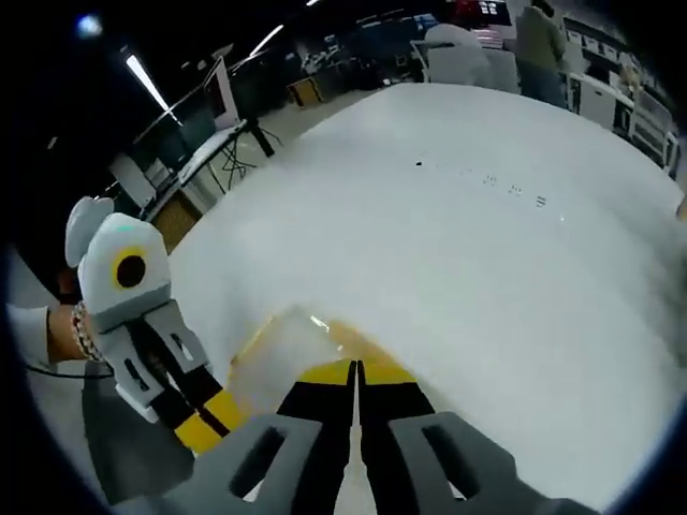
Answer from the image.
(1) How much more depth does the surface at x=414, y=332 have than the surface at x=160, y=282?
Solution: About 8.9 cm
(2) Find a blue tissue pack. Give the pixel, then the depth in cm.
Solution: Not in frame
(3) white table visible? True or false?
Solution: True
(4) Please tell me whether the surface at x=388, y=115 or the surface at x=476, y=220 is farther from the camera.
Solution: The surface at x=388, y=115
